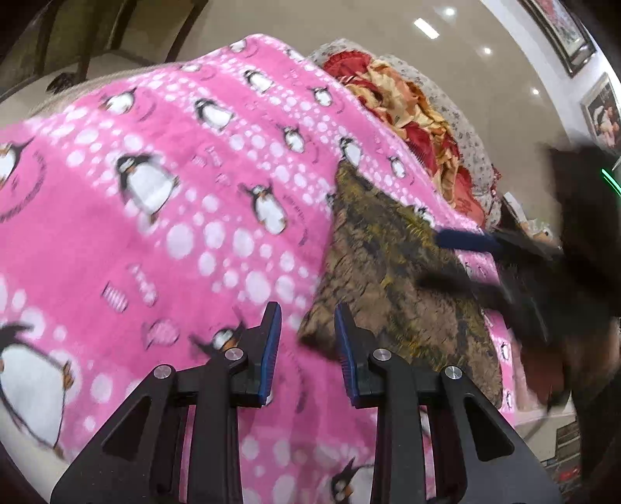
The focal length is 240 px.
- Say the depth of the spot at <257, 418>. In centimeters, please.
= 10.0
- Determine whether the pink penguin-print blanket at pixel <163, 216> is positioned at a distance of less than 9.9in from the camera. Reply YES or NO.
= YES
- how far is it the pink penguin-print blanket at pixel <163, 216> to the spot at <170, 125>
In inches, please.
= 4.0
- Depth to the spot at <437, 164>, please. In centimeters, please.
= 83.9
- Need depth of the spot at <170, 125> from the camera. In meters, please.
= 0.164
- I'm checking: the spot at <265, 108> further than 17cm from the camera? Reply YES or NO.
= YES
